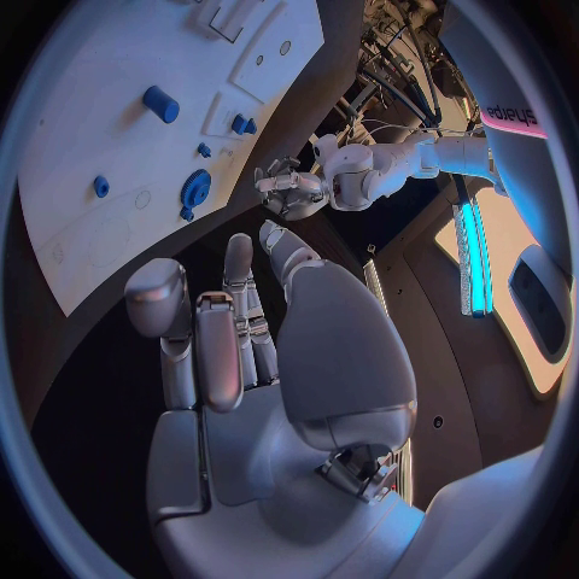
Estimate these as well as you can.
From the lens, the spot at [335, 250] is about 2.19 m away.
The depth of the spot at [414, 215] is 2.27 m.
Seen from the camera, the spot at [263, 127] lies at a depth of 0.28 m.
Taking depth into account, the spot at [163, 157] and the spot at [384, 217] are 3.01 m apart.
